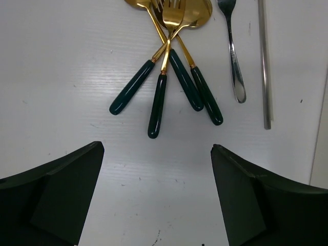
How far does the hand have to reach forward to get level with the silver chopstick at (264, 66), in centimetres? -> 13.8 centimetres
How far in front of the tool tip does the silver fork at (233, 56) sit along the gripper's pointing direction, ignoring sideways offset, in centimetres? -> 14.5 centimetres
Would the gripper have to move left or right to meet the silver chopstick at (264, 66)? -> Right
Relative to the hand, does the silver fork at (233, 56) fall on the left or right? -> Right
